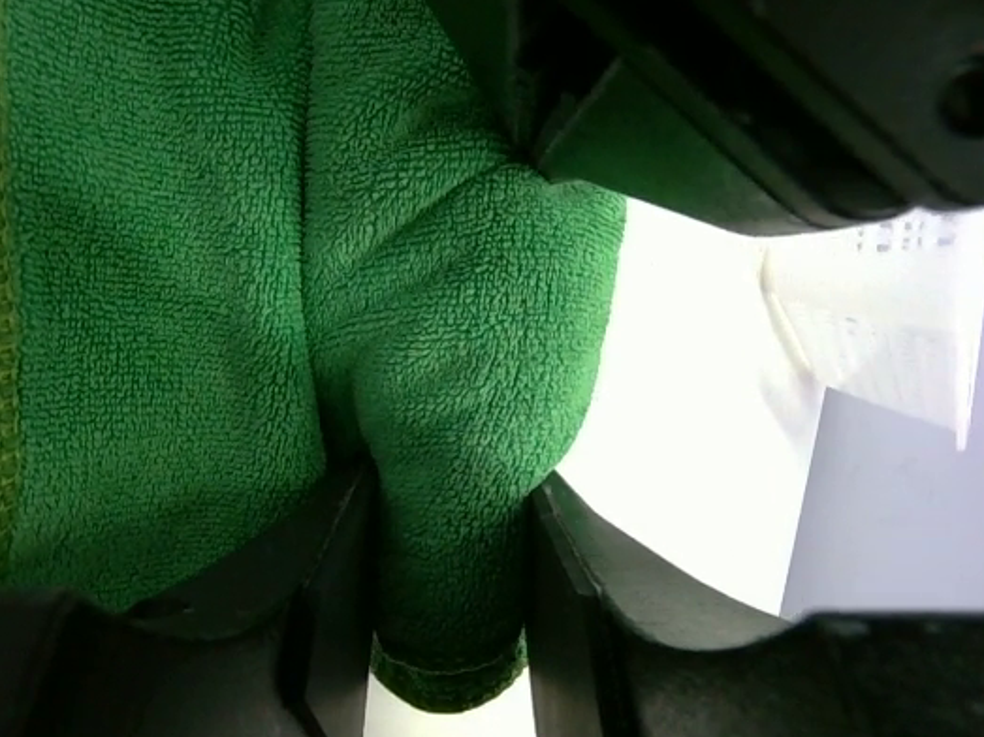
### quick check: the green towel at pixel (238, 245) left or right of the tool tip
left

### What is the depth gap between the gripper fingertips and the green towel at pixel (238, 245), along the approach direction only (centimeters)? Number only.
1.4

